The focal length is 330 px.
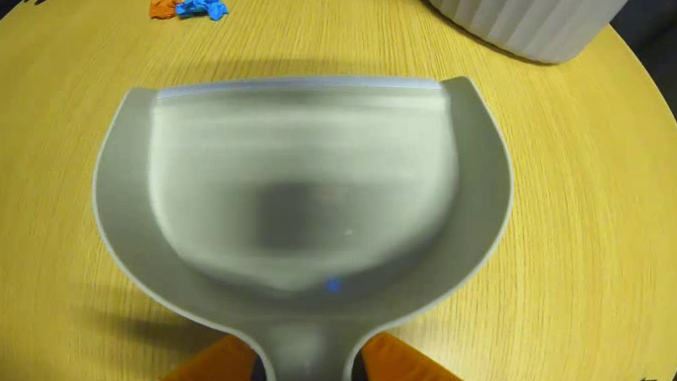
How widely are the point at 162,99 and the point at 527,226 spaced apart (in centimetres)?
23.7

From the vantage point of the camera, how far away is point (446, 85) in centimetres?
17.4

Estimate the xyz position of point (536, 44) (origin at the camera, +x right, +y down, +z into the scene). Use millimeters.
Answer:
(168, -134, 201)

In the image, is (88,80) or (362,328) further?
(88,80)

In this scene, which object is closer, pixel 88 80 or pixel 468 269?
pixel 468 269

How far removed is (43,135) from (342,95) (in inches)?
8.79

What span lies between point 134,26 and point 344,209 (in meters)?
0.255

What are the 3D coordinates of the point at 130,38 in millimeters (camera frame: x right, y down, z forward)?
(-171, -147, 198)

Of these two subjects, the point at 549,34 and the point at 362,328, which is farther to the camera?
the point at 549,34

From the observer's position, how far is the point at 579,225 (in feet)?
0.569

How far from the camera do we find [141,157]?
15.1cm

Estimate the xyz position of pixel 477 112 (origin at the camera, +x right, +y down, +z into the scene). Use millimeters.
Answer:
(74, -46, 154)

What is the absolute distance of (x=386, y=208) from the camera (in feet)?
0.518

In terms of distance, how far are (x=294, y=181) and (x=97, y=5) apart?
13.06 inches

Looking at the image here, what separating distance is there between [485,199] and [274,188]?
0.338 ft

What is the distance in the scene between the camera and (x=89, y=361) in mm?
115

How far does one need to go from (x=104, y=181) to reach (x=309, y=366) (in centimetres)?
13.0

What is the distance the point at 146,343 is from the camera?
0.127 meters

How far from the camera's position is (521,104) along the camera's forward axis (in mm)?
206

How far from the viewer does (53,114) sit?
0.546ft

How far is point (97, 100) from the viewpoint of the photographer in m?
0.174
